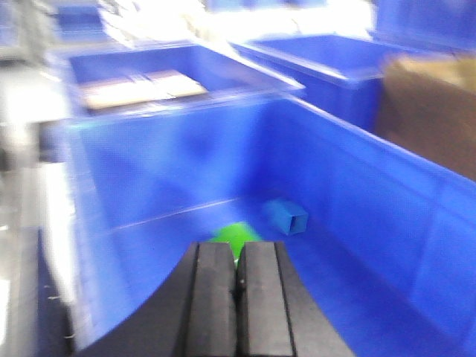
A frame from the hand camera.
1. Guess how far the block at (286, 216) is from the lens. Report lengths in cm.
50.8 cm
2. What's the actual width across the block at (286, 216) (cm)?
4.8 cm
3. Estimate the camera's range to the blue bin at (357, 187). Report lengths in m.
0.444 m
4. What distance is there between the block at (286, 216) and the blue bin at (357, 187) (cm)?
10.8 cm
